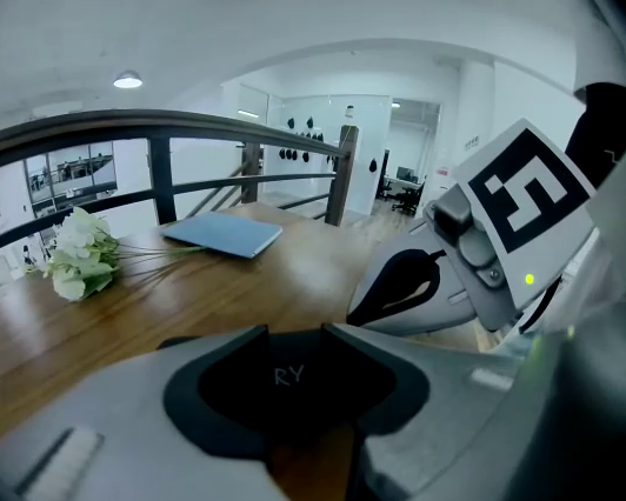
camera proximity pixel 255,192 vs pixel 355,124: Pixel 255,192
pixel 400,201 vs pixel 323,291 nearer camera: Pixel 323,291
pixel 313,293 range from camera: 0.23 meters
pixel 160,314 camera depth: 0.15 meters
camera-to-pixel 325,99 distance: 3.05 meters
